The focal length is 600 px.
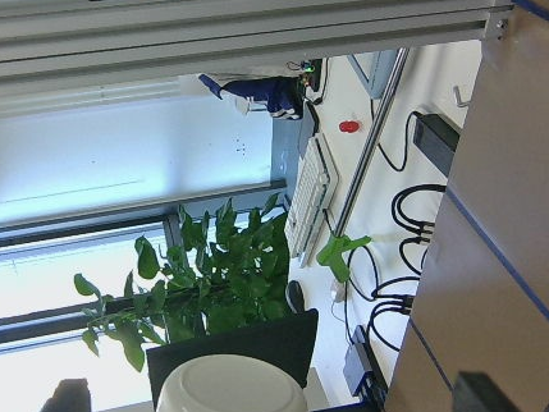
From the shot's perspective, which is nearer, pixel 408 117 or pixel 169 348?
pixel 408 117

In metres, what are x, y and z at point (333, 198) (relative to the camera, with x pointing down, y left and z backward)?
(-0.016, -0.128, -1.324)

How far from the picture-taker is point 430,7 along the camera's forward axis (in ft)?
1.690

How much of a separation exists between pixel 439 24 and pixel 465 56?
0.834 feet

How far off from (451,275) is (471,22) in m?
0.323

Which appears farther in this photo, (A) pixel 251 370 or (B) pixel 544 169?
(B) pixel 544 169

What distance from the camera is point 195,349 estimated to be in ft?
3.489

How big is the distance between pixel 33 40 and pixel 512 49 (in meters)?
0.420

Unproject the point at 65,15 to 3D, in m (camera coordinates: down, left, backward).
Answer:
(-0.145, 0.159, -0.436)

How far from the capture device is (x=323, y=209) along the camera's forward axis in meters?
1.368

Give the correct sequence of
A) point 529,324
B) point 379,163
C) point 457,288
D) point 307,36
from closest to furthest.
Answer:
point 307,36 → point 529,324 → point 457,288 → point 379,163

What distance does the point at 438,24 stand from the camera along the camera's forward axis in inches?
20.84

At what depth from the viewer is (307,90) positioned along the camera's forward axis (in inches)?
52.95

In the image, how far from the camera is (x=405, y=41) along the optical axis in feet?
1.746

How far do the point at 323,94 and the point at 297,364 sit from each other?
558 millimetres

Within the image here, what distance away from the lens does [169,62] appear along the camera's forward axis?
0.481 m

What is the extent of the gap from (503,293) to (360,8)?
33.9 cm

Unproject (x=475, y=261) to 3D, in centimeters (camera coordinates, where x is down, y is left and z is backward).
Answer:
(6.1, -22.2, -68.7)

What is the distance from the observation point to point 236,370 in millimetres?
249

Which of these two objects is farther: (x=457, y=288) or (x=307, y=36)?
(x=457, y=288)

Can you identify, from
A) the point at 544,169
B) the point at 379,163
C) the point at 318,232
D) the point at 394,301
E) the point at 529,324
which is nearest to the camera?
the point at 544,169

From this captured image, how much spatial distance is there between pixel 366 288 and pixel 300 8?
0.829m

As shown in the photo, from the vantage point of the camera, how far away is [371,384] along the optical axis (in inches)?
48.16
